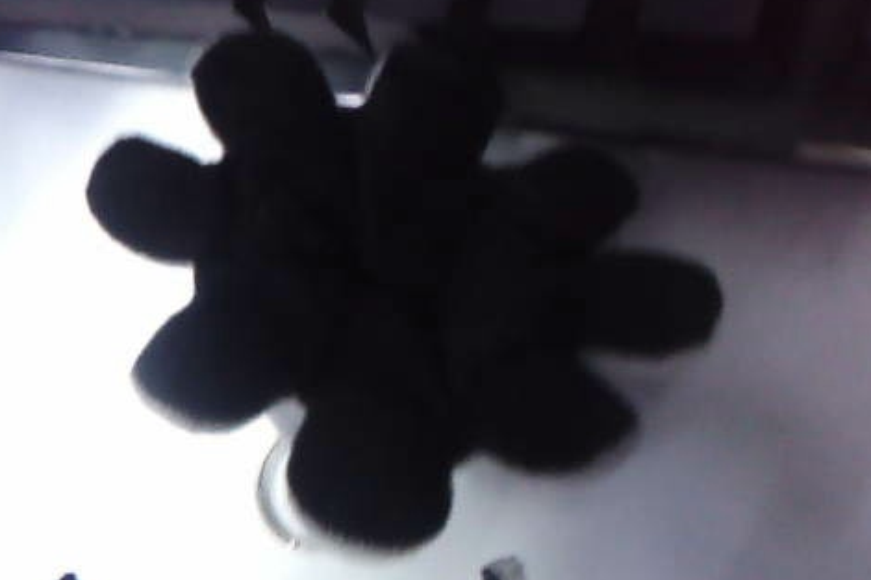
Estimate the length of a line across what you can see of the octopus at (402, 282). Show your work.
Real span ~ 7.4 cm
Endpoints: (221, 143), (617, 446)
Apparent span = sqrt((617 - 221)**2 + (446 - 143)**2) = 499 px
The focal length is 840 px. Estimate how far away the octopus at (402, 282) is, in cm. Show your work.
Distance = focal length * real span / apparent span = 840 * 7.4 / 499 = 12.5 cm
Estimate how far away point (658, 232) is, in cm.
15.3
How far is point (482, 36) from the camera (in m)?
0.14
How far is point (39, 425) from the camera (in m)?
0.23
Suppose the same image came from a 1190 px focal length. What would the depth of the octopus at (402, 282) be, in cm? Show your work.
Distance = focal length * real span / apparent span = 1190 * 7.4 / 499 = 17.6 cm
